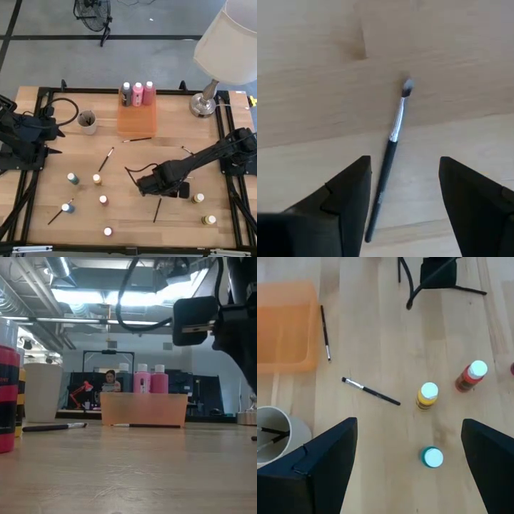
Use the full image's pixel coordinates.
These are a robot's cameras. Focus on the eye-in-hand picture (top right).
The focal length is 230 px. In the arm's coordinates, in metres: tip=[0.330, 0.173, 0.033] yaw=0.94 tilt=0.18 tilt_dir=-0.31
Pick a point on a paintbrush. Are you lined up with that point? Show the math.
Paintbrush: at (392, 143)
Going straight down, the gripper lands at: (398, 120)
Error right in the image ≈ -0.005 m
Error up in the image ≈ -0.016 m
Image right, in the arm's axes = (cos(yaw), sin(yaw)) = (cos(0.94), sin(0.94)) = (0.590, 0.808)
Image up, in the arm's axes = (-sin(yaw), cos(yaw)) = (-0.808, 0.590)
Move = error right · image right + error up · image up = -0.005 · (0.590, 0.808) + (-0.016) · (-0.808, 0.590) = (0.010, -0.013) m
Goal = tip + move = (0.330, 0.173) + (0.010, -0.013) = (0.340, 0.160) m
Distance to move = √(0.010² + (-0.013)²) = 0.016 m
Lined up (within 0.02 m)? 0.016 < 0.02, so yes
